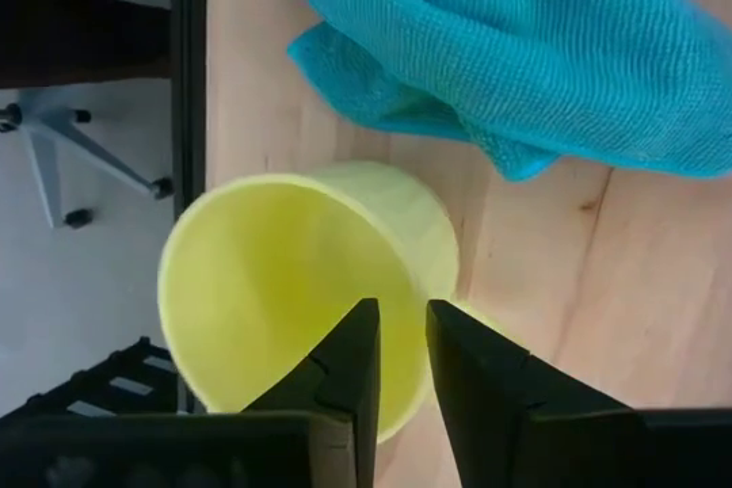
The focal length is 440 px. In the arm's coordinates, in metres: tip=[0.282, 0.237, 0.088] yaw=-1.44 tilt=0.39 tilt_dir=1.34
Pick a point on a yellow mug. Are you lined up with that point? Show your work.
Yellow mug: at (300, 290)
Spot straight below the gripper: (473, 241)
Gap right in the picture ≈ -0.069 m
Gap up in the picture ≈ -0.022 m
Picture right, in the arm's axes = (cos(yaw), sin(yaw)) = (cos(-1.44), sin(-1.44)) = (0.130, -0.991)
Picture up, in the arm's axes = (-sin(yaw), cos(yaw)) = (0.991, 0.130)
Move = gap right × picture right + gap up × picture up = -0.069 × (0.130, -0.991) + (-0.022) × (0.991, 0.130) = (-0.031, 0.066) m
Target = tip + move = (0.282, 0.237) + (-0.031, 0.066) = (0.251, 0.303) m
Distance to move = √((-0.031)² + 0.066²) = 0.073 m
Lined up (within 0.02 m)? 0.073 ≥ 0.02, so no
